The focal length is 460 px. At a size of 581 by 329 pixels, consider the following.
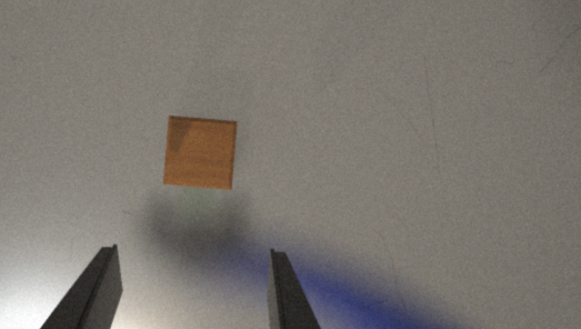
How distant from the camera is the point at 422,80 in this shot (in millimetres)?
213

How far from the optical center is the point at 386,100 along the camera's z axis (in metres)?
0.210

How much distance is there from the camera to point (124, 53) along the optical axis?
18.8 cm

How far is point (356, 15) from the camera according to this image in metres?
0.206

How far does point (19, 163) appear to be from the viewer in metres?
0.181

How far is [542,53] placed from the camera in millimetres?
227

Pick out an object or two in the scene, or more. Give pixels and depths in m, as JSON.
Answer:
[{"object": "cube", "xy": [200, 152], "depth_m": 0.170}]

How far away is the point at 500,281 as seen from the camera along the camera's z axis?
0.227 metres
